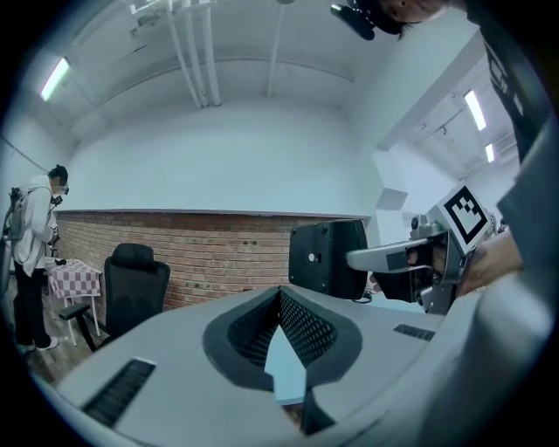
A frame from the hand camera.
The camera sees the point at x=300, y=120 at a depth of 125.4 cm.
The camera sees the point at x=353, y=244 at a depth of 17.8 cm.
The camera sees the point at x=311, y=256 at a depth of 21.9 cm.
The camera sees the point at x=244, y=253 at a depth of 95.9 cm.
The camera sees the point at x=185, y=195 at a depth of 86.2 cm.
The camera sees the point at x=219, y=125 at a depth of 107.7 cm.
